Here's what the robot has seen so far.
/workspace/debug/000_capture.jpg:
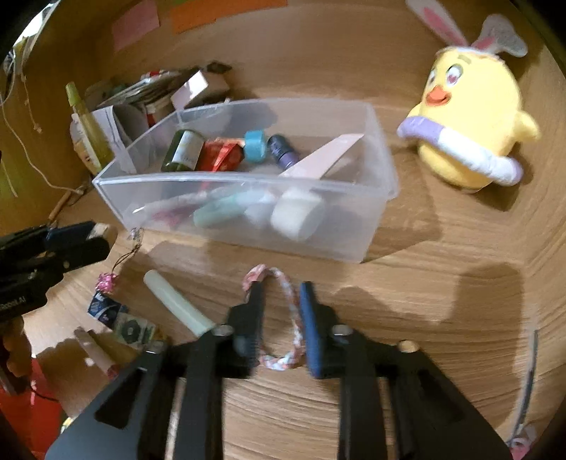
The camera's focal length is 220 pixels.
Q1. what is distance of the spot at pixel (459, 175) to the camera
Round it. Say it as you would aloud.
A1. Sixteen centimetres.

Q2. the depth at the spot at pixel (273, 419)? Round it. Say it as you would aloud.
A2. Ten centimetres.

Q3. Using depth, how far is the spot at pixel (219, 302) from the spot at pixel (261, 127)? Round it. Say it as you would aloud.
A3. Twenty-one centimetres.

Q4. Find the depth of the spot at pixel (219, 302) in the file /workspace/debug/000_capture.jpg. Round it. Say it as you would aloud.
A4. Fifteen centimetres.

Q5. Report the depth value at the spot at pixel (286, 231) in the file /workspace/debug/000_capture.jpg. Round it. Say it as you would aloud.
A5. Fifteen centimetres.

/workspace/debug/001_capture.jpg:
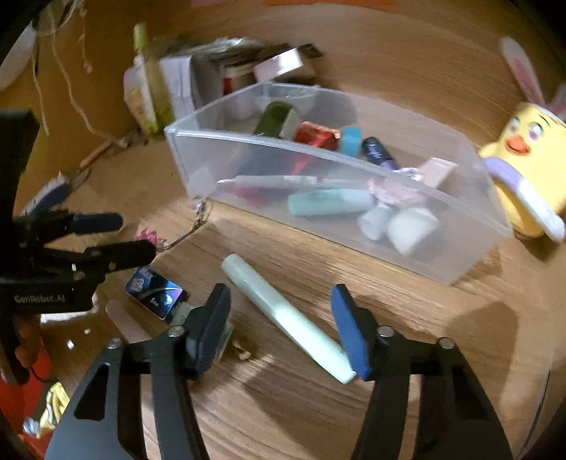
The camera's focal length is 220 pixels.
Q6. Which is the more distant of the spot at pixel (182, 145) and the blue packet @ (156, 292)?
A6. The spot at pixel (182, 145).

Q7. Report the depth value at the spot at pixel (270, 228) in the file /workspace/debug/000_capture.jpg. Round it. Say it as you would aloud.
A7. Fifteen centimetres.

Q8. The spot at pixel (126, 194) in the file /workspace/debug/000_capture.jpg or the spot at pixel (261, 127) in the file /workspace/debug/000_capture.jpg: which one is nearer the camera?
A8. The spot at pixel (126, 194) in the file /workspace/debug/000_capture.jpg.

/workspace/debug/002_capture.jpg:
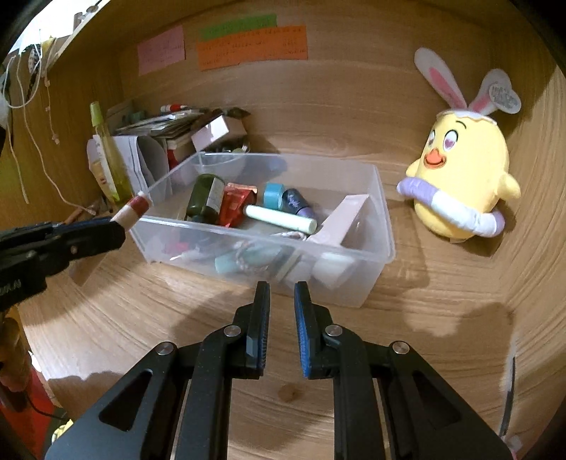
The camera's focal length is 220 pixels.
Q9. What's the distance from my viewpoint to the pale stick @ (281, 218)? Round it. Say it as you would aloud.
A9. Twenty-five centimetres.

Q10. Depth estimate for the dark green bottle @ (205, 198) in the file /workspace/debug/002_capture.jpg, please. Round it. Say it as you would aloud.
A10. Twenty-five centimetres.

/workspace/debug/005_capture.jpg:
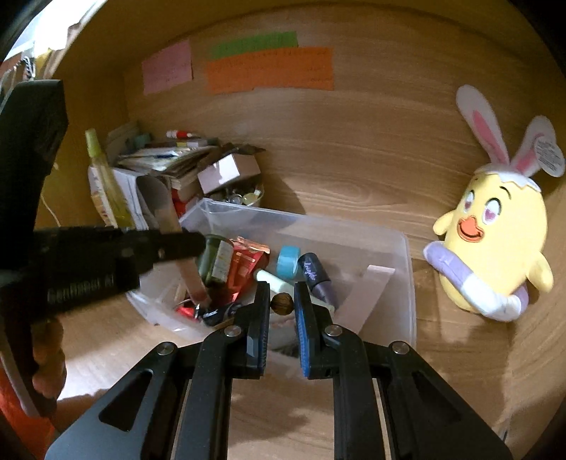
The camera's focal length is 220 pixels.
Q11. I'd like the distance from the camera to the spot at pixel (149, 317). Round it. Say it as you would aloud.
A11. Twenty-one centimetres.

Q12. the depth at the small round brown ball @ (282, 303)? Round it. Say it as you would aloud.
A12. Thirteen centimetres.

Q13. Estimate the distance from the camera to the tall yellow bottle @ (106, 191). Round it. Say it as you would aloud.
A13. Twenty-seven centimetres.

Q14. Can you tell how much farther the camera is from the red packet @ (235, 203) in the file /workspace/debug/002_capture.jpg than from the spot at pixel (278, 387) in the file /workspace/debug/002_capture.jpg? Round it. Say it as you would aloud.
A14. Fourteen centimetres.

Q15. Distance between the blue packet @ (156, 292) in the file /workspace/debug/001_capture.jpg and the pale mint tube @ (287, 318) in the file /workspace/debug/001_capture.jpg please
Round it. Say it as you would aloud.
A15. Nine centimetres.

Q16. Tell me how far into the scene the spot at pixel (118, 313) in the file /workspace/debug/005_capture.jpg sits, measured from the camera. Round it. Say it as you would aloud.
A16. Twenty-two centimetres.

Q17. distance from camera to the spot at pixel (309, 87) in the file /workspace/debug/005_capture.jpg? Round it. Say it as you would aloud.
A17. Twenty-five centimetres.

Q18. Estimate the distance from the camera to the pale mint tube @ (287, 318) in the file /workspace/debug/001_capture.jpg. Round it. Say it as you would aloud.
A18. Twelve centimetres.

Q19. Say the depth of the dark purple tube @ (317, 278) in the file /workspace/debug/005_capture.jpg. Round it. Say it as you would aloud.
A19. Twenty-three centimetres.

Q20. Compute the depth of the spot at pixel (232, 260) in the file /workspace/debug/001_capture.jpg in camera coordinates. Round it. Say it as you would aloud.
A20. Fourteen centimetres.

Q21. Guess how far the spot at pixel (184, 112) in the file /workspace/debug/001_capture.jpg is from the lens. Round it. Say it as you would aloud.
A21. Twenty-seven centimetres.

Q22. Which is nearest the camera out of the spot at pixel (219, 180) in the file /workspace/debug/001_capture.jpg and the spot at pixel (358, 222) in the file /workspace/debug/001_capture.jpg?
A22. The spot at pixel (358, 222) in the file /workspace/debug/001_capture.jpg.

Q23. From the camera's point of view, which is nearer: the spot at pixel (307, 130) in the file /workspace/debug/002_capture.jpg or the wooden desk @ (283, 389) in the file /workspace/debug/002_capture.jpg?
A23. The wooden desk @ (283, 389) in the file /workspace/debug/002_capture.jpg.

